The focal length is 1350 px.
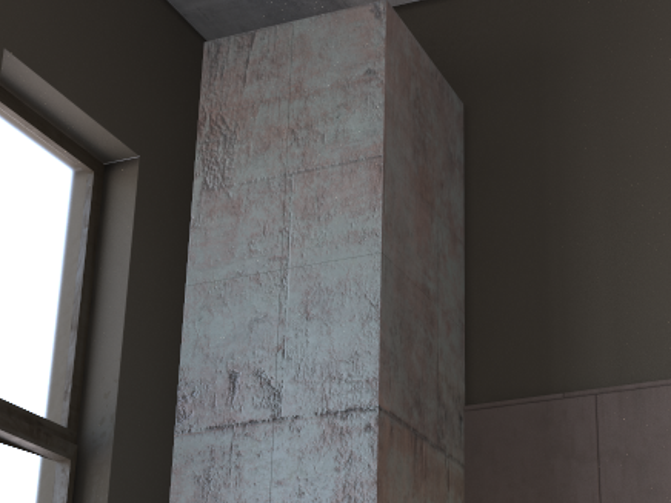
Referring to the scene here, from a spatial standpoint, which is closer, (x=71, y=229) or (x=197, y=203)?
(x=197, y=203)

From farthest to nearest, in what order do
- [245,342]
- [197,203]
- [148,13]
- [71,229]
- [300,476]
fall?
1. [148,13]
2. [71,229]
3. [197,203]
4. [245,342]
5. [300,476]

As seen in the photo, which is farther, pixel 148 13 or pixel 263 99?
pixel 148 13

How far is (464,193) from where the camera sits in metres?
5.73

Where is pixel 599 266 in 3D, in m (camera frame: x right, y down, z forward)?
(1.05, 0.06, 5.31)

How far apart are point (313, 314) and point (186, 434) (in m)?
0.62

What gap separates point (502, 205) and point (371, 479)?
5.27 feet

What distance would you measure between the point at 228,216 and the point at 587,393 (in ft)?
4.98

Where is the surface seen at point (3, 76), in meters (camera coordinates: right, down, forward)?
(-1.25, -0.66, 5.40)

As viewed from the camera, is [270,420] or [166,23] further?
[166,23]

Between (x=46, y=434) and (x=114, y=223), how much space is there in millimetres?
1013

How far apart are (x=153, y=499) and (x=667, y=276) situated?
226 cm

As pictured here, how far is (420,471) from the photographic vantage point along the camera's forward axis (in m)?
4.80

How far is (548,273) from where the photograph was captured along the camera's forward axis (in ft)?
17.7

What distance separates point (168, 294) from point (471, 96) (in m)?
1.57

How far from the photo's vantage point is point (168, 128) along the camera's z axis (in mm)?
6184

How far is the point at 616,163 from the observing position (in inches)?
215

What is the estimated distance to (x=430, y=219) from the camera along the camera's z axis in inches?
209

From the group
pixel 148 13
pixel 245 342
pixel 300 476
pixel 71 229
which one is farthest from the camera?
pixel 148 13

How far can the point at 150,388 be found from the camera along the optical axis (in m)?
5.69

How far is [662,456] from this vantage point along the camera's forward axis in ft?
15.9

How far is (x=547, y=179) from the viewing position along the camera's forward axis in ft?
18.3

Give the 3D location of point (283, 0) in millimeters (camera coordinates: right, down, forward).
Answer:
(-223, -1135, 6325)
